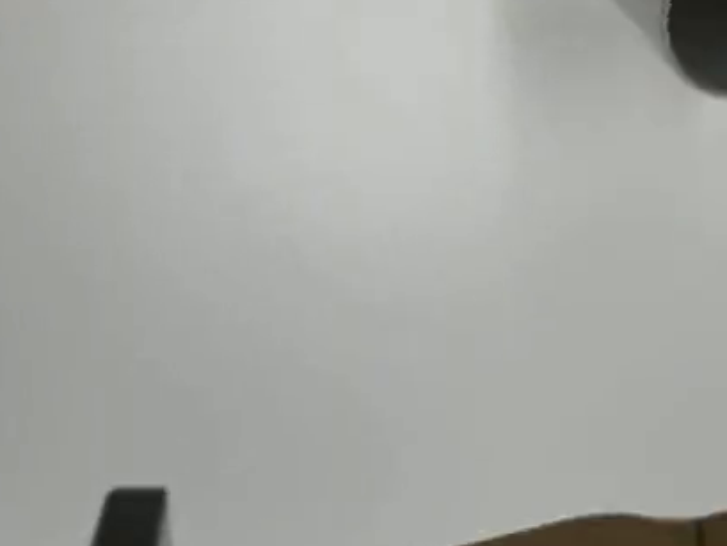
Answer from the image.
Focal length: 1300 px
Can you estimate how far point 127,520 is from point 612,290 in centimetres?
63.1 centimetres.
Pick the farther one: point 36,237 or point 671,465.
Point 671,465.
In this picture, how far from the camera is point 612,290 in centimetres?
75.2 centimetres.
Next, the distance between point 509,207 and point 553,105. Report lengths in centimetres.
5.9 centimetres.
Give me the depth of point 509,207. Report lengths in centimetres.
69.9 centimetres.
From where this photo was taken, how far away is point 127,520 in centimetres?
14.4 centimetres.
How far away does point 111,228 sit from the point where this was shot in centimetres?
64.0 centimetres.
